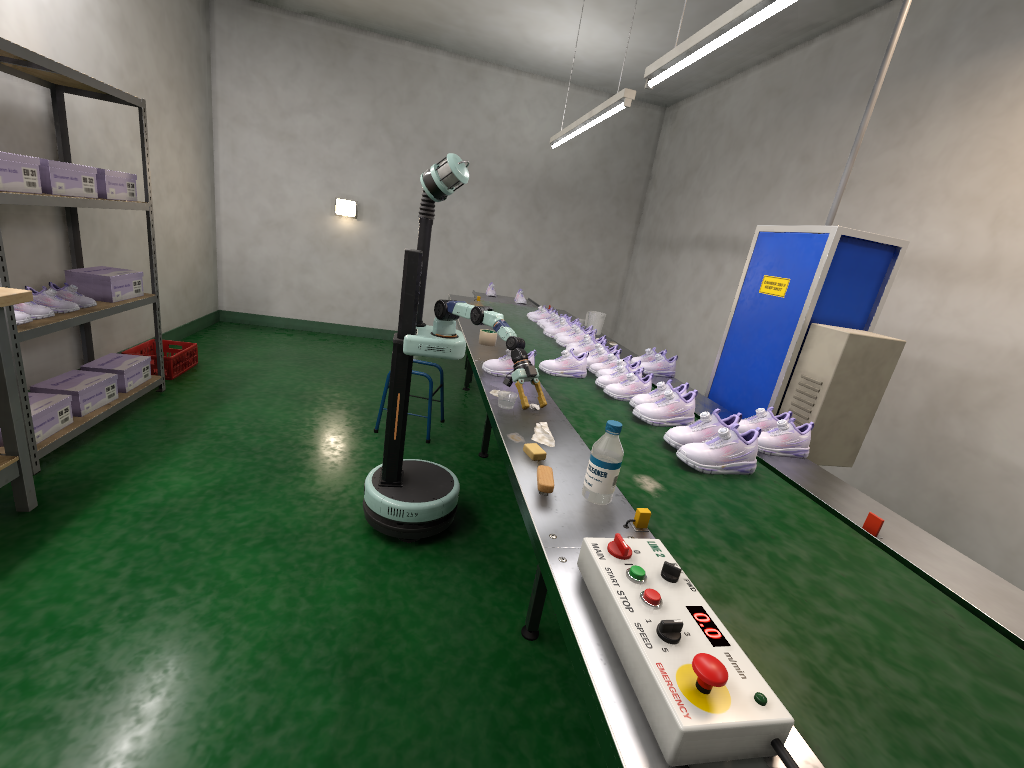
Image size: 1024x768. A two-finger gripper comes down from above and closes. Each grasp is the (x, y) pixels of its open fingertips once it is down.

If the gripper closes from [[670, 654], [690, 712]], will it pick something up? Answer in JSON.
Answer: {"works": false, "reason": "slips"}

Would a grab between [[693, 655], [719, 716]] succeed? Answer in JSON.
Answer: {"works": true}

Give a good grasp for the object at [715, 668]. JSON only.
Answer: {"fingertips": [[679, 667], [730, 700]]}

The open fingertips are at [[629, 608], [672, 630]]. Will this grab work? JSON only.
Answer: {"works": false, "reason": "misses"}

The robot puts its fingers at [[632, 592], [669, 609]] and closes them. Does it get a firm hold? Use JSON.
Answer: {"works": true}

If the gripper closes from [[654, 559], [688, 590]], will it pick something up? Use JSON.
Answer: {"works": true}

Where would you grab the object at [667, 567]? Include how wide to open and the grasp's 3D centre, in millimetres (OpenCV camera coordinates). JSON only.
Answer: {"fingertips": [[651, 571], [687, 578]], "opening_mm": 59, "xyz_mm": [251, 304, 728]}

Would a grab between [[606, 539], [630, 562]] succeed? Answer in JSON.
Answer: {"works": true}

